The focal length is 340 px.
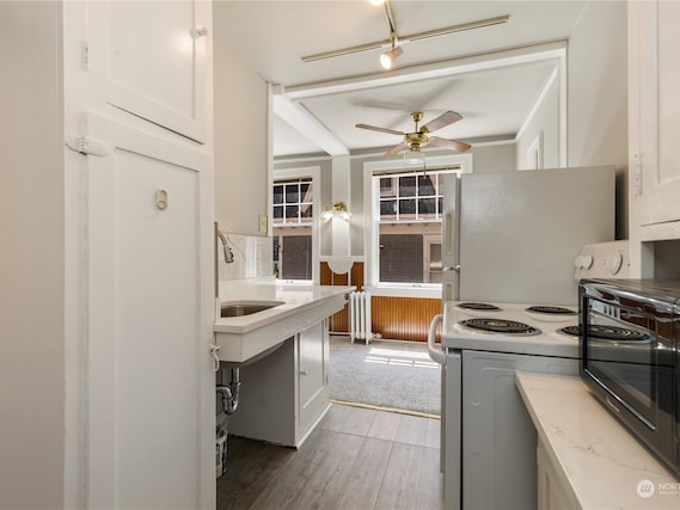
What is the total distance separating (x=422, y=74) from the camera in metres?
2.53

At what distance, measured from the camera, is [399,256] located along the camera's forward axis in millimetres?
4477

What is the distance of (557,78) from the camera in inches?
97.5

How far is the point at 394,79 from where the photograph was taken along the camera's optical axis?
2624mm

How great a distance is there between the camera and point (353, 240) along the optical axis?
4.57 meters

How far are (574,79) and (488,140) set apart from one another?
6.15 feet

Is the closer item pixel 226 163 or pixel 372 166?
pixel 226 163

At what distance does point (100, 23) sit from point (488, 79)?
265 centimetres

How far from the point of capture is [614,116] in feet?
5.61

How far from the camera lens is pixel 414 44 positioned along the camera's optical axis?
7.34 feet

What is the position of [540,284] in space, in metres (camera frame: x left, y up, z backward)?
(-1.10, -0.16, -1.82)

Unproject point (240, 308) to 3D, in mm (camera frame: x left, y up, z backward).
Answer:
(567, -309, -1924)

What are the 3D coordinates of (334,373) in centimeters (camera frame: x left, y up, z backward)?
(6, -115, -324)

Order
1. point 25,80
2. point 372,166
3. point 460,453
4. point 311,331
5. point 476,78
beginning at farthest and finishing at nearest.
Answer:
point 372,166 → point 476,78 → point 311,331 → point 460,453 → point 25,80

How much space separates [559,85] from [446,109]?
3.34 ft

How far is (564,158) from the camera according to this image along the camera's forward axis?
7.79 feet

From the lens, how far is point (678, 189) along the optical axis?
2.40 ft

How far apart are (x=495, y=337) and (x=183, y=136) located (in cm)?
126

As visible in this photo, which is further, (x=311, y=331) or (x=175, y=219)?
(x=311, y=331)

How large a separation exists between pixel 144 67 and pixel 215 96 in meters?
1.29

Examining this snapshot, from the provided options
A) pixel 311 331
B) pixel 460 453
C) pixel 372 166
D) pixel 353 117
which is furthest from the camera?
pixel 372 166

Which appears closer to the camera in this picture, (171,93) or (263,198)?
(171,93)

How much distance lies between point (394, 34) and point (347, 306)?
319cm
